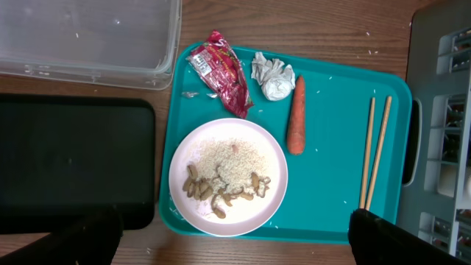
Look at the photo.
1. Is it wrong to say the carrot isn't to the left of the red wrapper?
no
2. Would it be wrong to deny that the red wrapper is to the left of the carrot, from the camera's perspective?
yes
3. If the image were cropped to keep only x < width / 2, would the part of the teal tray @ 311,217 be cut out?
yes
